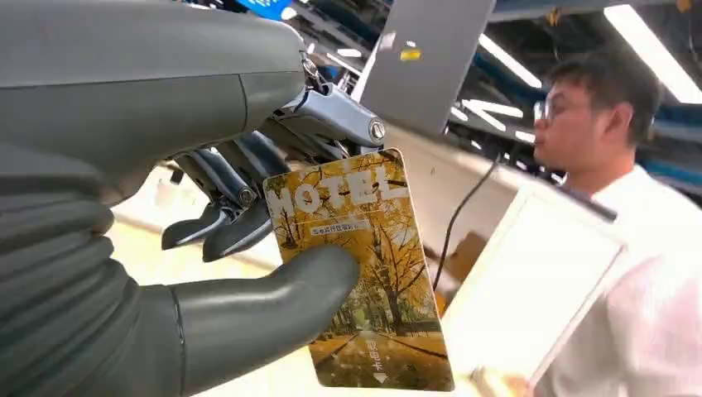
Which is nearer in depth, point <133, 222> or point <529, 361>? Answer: Measured from the camera, the closer of point <133, 222> and point <529, 361> is point <133, 222>.
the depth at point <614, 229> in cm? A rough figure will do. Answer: Relative to the camera, point <614, 229> sits at a depth of 43cm.
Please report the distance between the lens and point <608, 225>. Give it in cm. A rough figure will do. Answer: In camera coordinates, point <608, 225> has a depth of 43cm.
